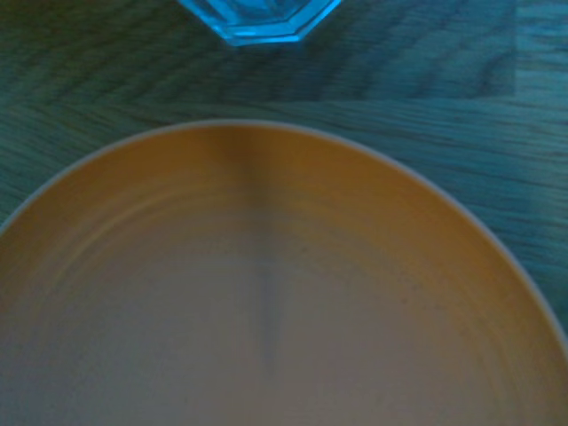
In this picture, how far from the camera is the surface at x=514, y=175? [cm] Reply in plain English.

In this image, the depth of the surface at x=514, y=175 is roughly 13.5 cm.

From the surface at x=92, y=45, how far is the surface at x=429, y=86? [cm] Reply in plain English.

The 3D distance between the surface at x=92, y=45 and the surface at x=429, y=86 comes to 10.4 cm.

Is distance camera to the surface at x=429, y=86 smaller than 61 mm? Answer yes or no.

No

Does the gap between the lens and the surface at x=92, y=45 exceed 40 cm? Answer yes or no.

No

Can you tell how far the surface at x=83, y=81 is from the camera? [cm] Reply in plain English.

The surface at x=83, y=81 is at a depth of 17.0 cm.

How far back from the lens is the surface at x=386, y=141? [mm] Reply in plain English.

The estimated depth of the surface at x=386, y=141 from the camera is 142 mm.

